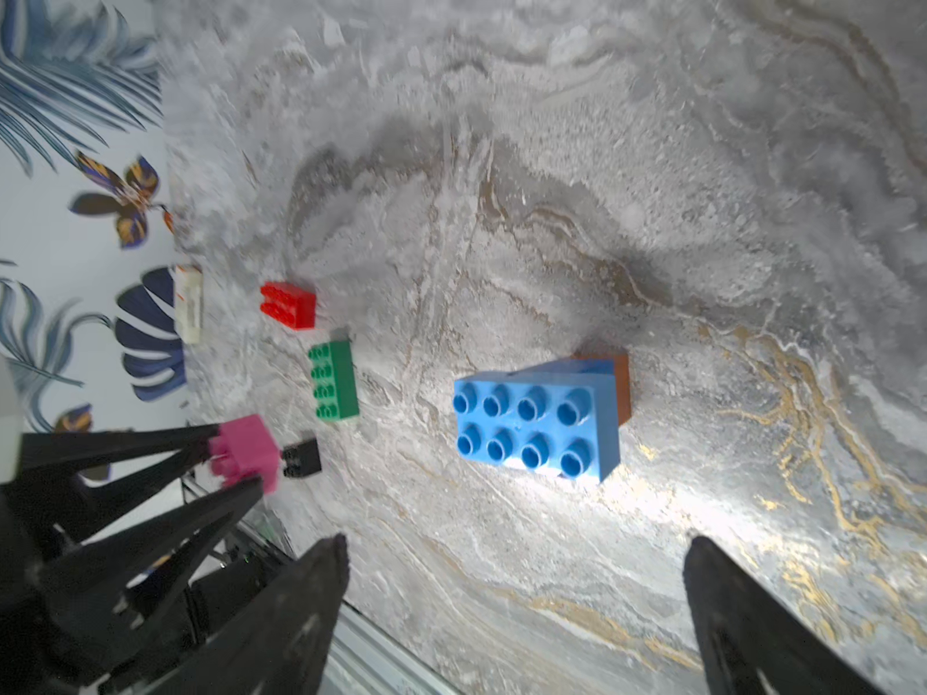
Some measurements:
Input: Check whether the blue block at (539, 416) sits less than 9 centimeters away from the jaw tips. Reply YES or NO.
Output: YES
